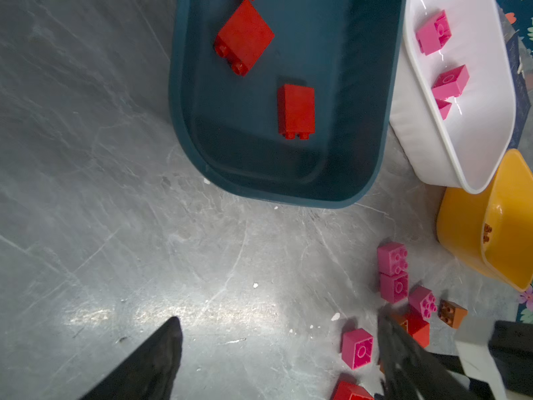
Which would a lidar pulse from the camera bounce back from sooner: the pink brick at (356, 339) or the red lego at (245, 36)?
The red lego.
Sorting the image centre and the yellow bin at (493, 250) by x ascending, which comes first, the centre or the object?
The centre.
Measured horizontally, which side edge of the photo is a shorter distance from the yellow bin at (493, 250): left or right?
Right.
Which side of the red lego at (245, 36) would I tap, right or left as seen in the image, to move it closer to the pink brick at (356, 339)?
Left.
Compared with the pink brick at (356, 339), which side edge of the frame is the red lego at (245, 36) farther from, left or right?
Right.
